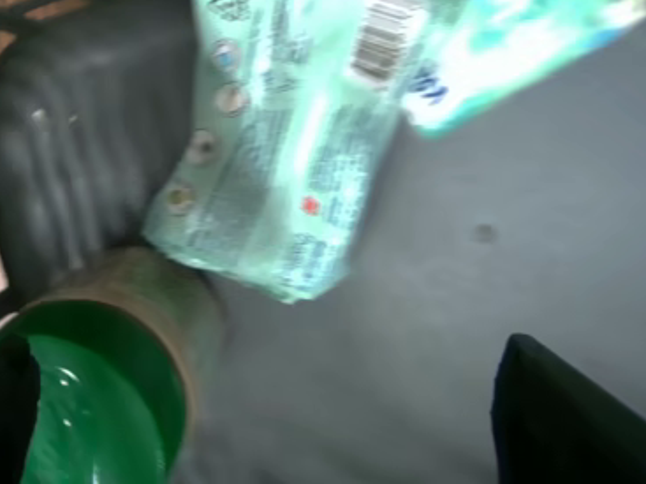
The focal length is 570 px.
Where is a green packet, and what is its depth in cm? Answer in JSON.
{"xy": [326, 20], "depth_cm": 16.0}
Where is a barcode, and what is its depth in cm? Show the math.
Location: (391, 20)
Opposite edges: (359, 32), (410, 44)
Size in the image = sqrt((410 - 359)**2 + (44 - 32)**2) = 52 px
True size ~ 1.5 cm
Distance = focal length * true size / size in the image = 570 * 1.5 / 52 = 16.4 cm
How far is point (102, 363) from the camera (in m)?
0.148
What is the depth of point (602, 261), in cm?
20.2
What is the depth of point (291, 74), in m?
0.170
